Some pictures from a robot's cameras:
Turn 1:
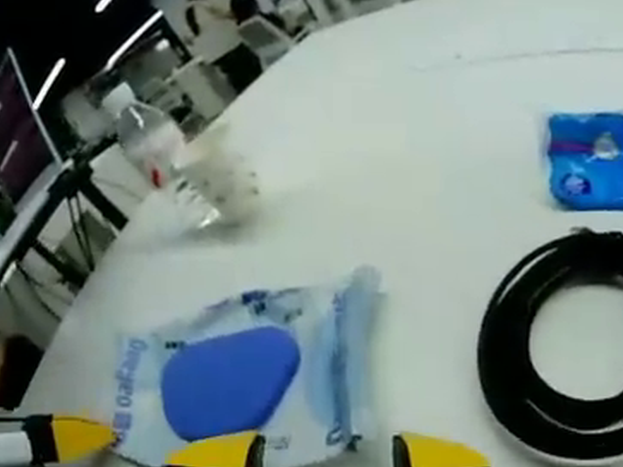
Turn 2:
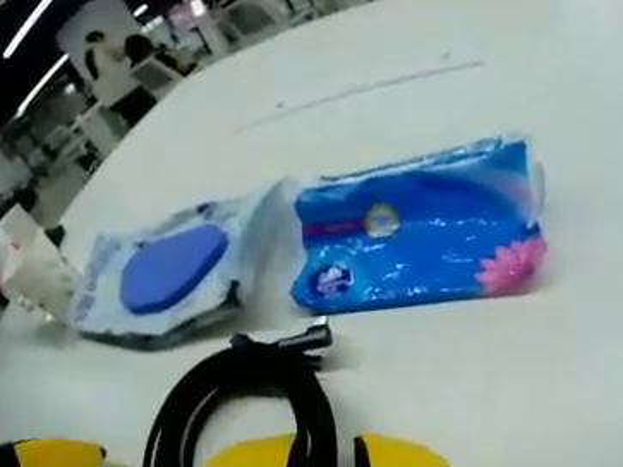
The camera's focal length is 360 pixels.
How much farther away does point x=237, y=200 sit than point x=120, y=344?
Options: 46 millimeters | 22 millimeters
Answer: 46 millimeters
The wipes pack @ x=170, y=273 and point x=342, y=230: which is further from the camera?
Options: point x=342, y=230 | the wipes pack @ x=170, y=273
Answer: the wipes pack @ x=170, y=273
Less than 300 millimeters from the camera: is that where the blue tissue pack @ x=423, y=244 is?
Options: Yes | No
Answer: Yes
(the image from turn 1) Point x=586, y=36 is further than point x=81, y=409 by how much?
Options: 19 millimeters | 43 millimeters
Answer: 43 millimeters
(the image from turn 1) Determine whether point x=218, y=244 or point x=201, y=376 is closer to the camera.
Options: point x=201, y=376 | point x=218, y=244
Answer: point x=201, y=376
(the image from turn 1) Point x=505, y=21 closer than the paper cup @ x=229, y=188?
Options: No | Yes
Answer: No
